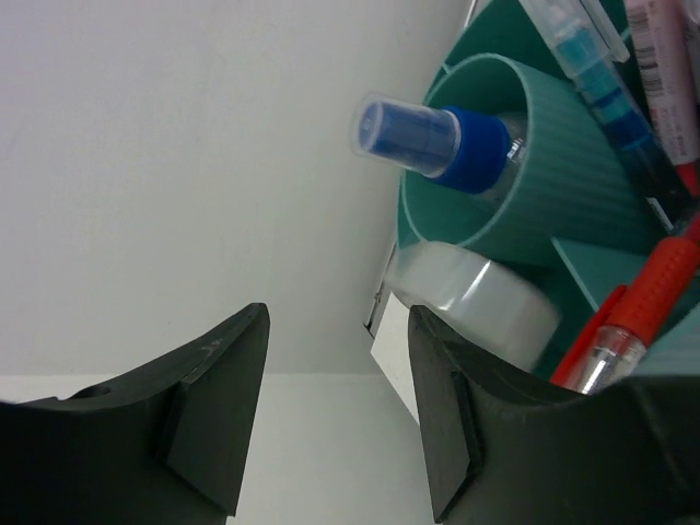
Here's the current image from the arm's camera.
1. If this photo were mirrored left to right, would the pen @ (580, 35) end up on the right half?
no
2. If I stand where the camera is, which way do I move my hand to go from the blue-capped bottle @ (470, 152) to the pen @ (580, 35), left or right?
right
